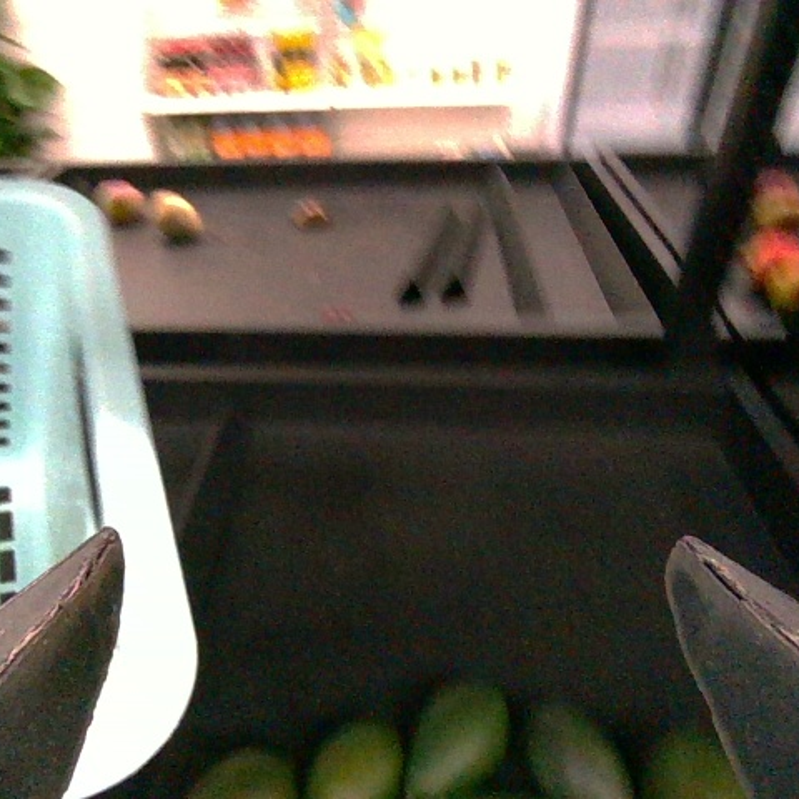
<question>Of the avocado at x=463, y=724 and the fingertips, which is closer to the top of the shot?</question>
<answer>The fingertips are nearer the top of the shot than the avocado at x=463, y=724.</answer>
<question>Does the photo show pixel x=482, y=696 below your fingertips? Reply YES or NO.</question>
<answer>YES.</answer>
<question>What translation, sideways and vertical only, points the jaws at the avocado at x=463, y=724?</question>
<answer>7.6 centimetres right and 34.4 centimetres down should do it.</answer>
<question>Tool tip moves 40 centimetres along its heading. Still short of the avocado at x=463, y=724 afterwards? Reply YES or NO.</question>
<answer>NO</answer>
